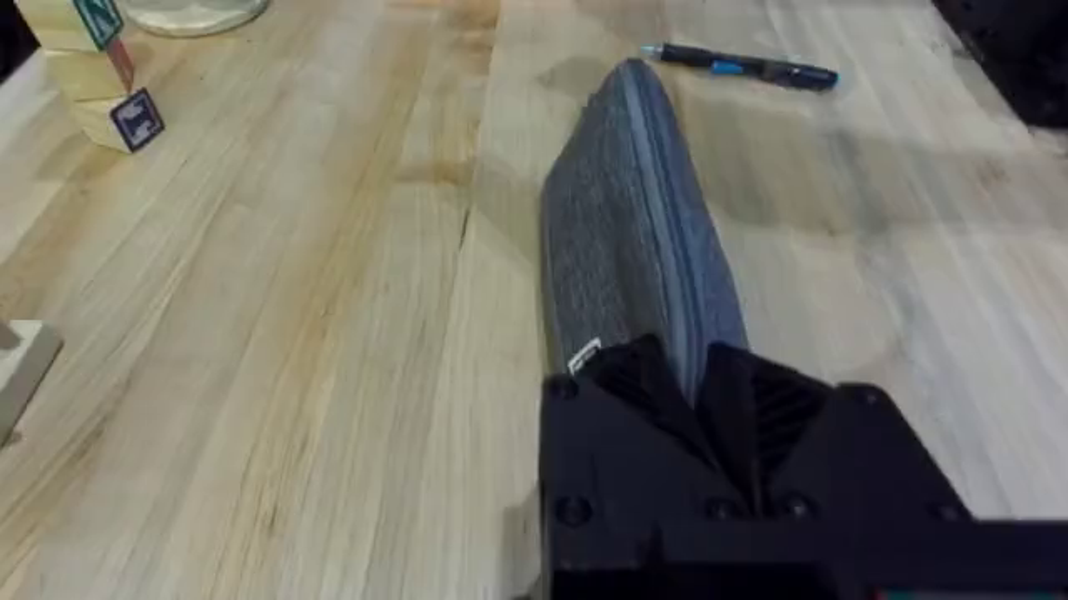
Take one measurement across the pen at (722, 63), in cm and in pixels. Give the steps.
Real size ≈ 14.1 cm
Edge pixels: (642, 51), (837, 82)
Size in the image = √((837 - 642)² + (82 - 51)²) = 197 px
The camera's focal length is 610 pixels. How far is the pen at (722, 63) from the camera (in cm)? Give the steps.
Depth = focal length · real size / size in the image = 610 · 14.1 / 197 = 43.7 cm
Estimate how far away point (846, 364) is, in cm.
29.5
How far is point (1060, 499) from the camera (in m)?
0.258
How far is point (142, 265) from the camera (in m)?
0.311
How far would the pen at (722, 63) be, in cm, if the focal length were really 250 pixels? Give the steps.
Depth = focal length · real size / size in the image = 250 · 14.1 / 197 = 17.9 cm
